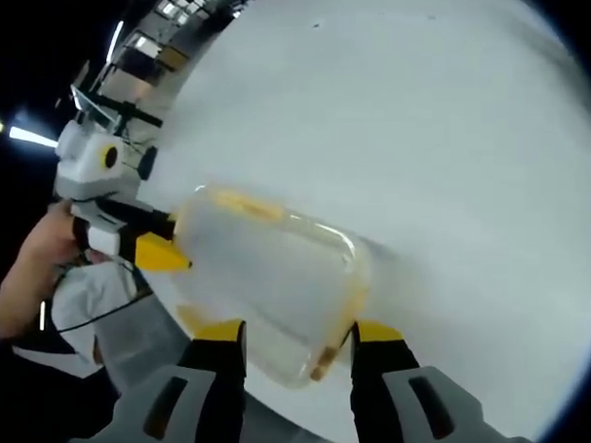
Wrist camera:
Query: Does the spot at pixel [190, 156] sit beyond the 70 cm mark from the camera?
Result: nope
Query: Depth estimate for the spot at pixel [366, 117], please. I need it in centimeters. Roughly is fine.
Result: I'd say 19 cm.
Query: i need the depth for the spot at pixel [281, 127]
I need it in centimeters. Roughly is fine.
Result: Depth: 24 cm.
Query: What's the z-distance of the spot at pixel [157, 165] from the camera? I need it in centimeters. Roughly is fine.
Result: I'd estimate 44 cm.
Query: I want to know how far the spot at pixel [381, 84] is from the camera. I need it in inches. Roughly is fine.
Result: Approximately 7 in.
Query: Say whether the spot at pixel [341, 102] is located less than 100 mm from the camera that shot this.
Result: nope
